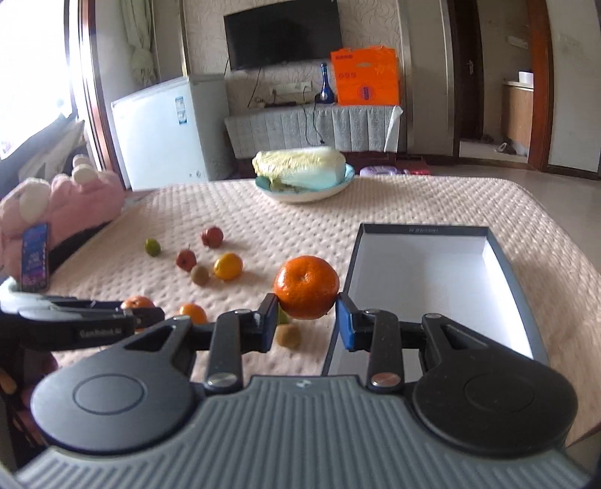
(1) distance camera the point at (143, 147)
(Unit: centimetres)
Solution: 184.0 cm, roughly.
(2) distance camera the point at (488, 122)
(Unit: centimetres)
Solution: 273.4 cm, roughly.
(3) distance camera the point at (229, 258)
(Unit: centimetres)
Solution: 33.8 cm, roughly.
